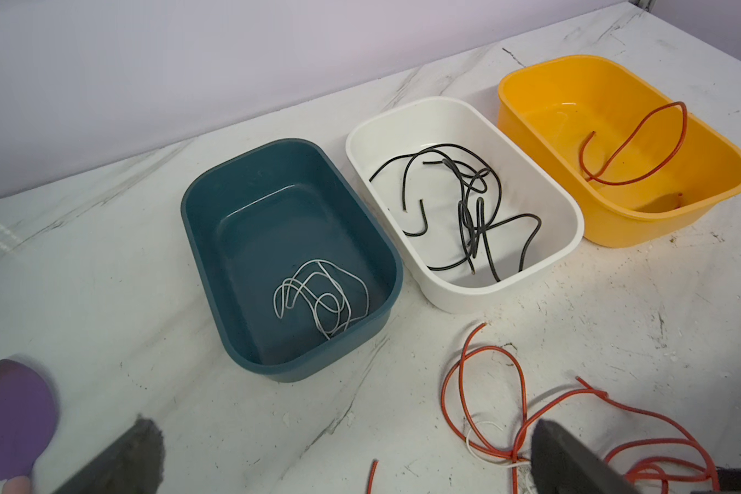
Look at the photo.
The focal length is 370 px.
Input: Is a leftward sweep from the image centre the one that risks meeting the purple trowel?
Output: yes
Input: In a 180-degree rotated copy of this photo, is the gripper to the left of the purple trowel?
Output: yes
